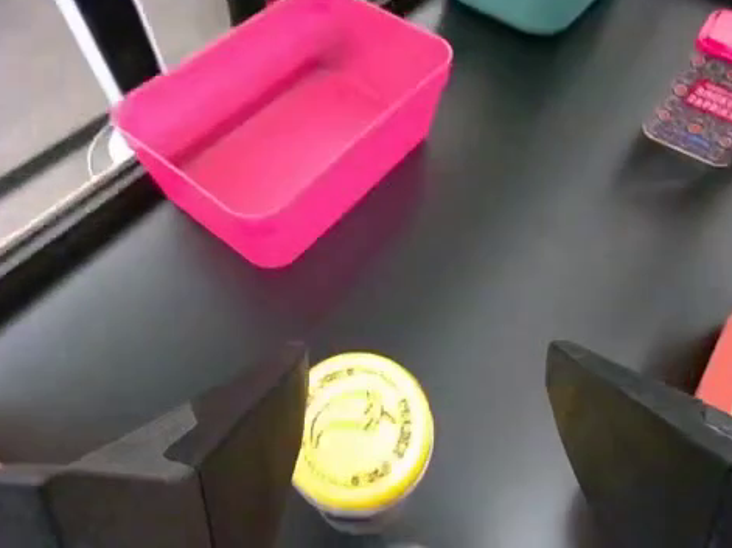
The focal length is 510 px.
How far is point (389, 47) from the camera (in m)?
0.350
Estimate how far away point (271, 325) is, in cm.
29.3
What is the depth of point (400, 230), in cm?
32.9
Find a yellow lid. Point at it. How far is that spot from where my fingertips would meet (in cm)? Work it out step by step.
Where the fingertips would meet: at (430, 361), depth ≈ 11.0 cm
Yellow lid: at (364, 457), depth ≈ 15.4 cm
Forward = object depth - fingertip depth = 15.4 - 11.0 = 4.4 cm
Right of the fingertips ≈ -1.6 cm
Down from the fingertips ≈ 3.7 cm
Distance = √(forward² + right² + down²) = √(4.4² + (-1.6)² + 3.7²) = 6.0 cm
